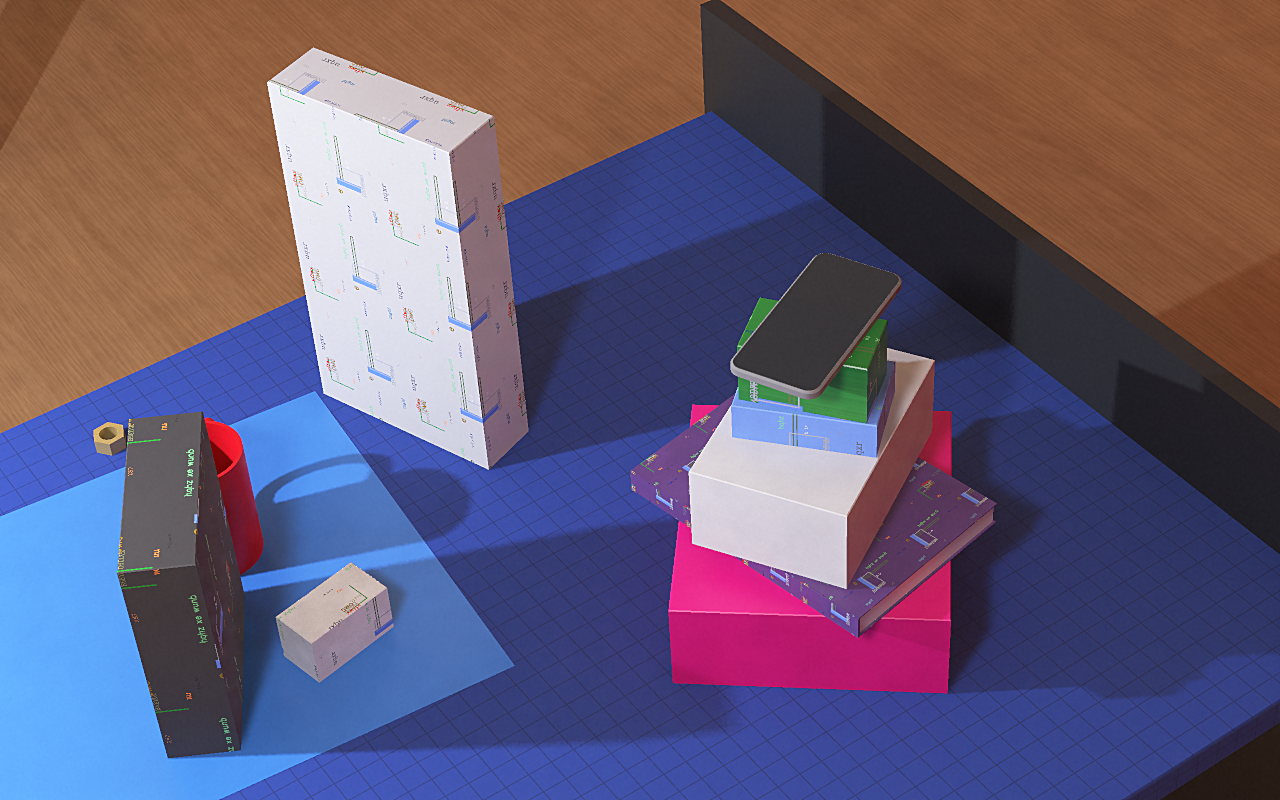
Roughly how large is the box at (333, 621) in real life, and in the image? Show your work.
Actual span ≈ 9.4 cm
Endpoints: (287, 657), (383, 585)
Span in pixels = sqrt((383 - 287)^2 + (657 - 585)^2) = 120 px
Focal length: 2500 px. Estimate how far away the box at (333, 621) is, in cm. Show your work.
Depth = focal length * actual span / span in pixels = 2500 * 9.4 / 120 = 195.8 cm
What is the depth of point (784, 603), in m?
1.883
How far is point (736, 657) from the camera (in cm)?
191.2
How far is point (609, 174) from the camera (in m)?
2.429
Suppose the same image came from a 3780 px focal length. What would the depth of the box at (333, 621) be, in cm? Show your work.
Depth = focal length * actual span / span in pixels = 3780 * 9.4 / 120 = 296.1 cm
